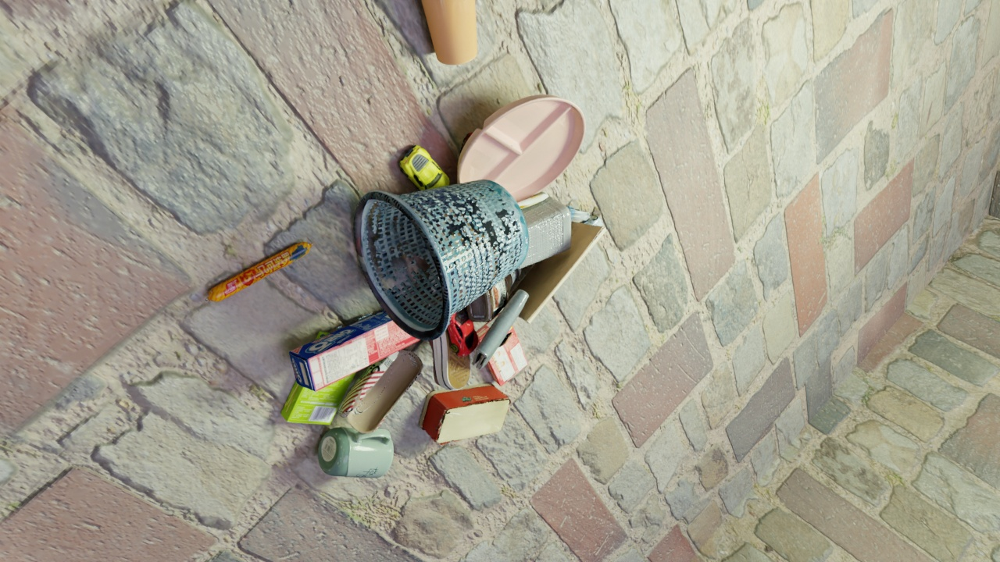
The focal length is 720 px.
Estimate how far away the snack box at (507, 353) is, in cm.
140.0
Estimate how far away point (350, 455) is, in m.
1.183
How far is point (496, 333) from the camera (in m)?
1.187
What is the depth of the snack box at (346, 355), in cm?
110.9
